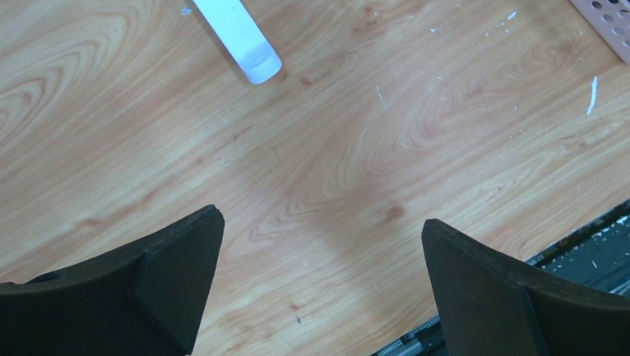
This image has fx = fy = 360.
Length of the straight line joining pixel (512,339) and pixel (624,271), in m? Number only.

0.387

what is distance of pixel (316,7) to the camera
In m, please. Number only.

0.289

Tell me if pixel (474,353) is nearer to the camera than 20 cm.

Yes

